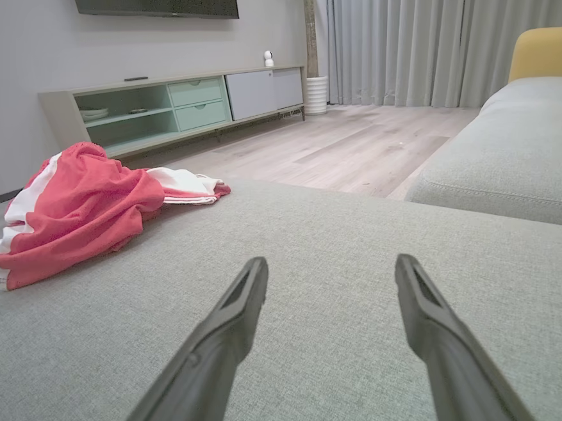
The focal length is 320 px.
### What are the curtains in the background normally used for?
Curtains are normally used to block light and provide privacy at a window.

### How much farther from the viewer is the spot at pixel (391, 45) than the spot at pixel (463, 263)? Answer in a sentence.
Seen from the camera, the spot at pixel (391, 45) lies further off than the spot at pixel (463, 263) by about 334.2 cm.

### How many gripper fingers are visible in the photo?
There are two gripper fingers visible.

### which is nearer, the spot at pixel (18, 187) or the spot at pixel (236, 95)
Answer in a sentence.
Between the spot at pixel (18, 187) and the spot at pixel (236, 95), the one more in the foreground is the spot at pixel (18, 187).

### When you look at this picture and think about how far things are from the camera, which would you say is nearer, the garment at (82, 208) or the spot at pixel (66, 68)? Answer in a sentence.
In the comparison between the garment at (82, 208) and the spot at pixel (66, 68), the closer to the camera is the garment at (82, 208).

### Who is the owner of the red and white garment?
The photo cannot show that.

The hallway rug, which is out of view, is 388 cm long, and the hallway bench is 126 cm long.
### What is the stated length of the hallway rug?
388 cm.

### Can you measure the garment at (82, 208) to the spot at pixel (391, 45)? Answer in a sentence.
Taking depth into account, the garment at (82, 208) and the spot at pixel (391, 45) are 401.6 cm apart.

